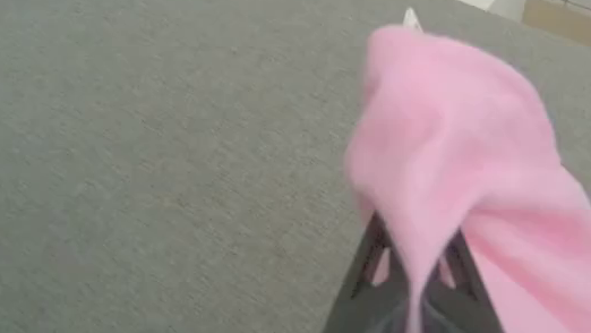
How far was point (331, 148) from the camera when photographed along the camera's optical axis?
0.963 feet

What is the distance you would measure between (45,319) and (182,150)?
0.326ft

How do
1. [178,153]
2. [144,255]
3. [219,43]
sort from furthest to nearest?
[219,43] → [178,153] → [144,255]

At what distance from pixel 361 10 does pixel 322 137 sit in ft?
0.403

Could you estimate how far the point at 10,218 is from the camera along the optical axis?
11.43 inches

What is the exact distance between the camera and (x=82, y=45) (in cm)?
37.2

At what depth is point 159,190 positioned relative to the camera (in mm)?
288

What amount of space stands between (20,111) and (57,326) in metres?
0.141

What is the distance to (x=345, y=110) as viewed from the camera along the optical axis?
1.020ft

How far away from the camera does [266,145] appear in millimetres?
299

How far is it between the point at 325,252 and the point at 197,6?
21.5 centimetres

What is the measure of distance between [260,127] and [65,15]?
0.178m

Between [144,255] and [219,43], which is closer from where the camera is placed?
[144,255]

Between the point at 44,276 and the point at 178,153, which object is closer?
the point at 44,276

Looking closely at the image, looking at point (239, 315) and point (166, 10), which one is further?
point (166, 10)

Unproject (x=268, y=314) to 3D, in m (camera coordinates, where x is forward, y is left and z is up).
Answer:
(0.239, 0.010, -0.061)

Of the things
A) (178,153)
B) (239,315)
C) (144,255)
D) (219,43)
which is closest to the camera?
(239,315)

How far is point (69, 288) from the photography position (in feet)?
0.856

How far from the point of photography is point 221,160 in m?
0.296

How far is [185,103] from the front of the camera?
12.88 inches

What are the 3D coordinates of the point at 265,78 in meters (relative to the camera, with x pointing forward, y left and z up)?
(0.334, 0.016, 0.051)

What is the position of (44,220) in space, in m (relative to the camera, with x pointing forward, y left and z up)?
(0.286, 0.116, -0.025)

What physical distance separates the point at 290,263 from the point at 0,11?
0.957 ft
